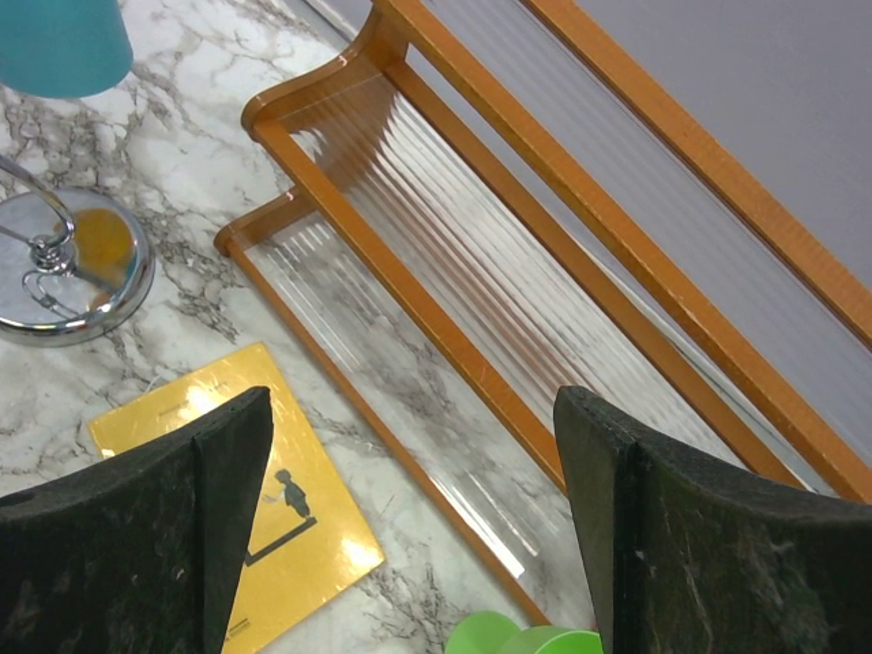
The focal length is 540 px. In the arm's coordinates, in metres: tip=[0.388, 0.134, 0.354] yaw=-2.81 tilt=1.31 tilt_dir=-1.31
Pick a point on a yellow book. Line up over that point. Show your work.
Yellow book: at (314, 545)
Going straight down, the gripper lands at: (326, 512)
Gap right in the picture ≈ -0.008 m
Gap up in the picture ≈ -0.026 m
Picture right, in the arm's axes = (cos(yaw), sin(yaw)) = (cos(-2.81), sin(-2.81)) = (-0.946, -0.326)
Picture up, in the arm's axes = (-sin(yaw), cos(yaw)) = (0.326, -0.946)
Move = gap right · picture right + gap up · picture up = -0.008 · (-0.946, -0.326) + (-0.026) · (0.326, -0.946) = (-0.001, 0.027) m
Goal = tip + move = (0.388, 0.134) + (-0.001, 0.027) = (0.387, 0.161) m
Distance to move = √((-0.001)² + 0.027²) = 0.027 m
Lined up already (within 0.02 m)? 0.027 ≥ 0.02, so no
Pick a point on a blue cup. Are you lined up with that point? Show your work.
Blue cup: at (64, 48)
Going straight down, the gripper lands at: (326, 512)
Gap right in the picture ≈ -0.179 m
Gap up in the picture ≈ 0.229 m
Picture right, in the arm's axes = (cos(yaw), sin(yaw)) = (cos(-2.81), sin(-2.81)) = (-0.946, -0.326)
Picture up, in the arm's axes = (-sin(yaw), cos(yaw)) = (0.326, -0.946)
Move = gap right · picture right + gap up · picture up = -0.179 · (-0.946, -0.326) + 0.229 · (0.326, -0.946) = (0.244, -0.158) m
Goal = tip + move = (0.388, 0.134) + (0.244, -0.158) = (0.632, -0.024) m
Distance to move = √(0.244² + (-0.158)²) = 0.291 m
Lined up (within 0.02 m)? 0.291 ≥ 0.02, so no
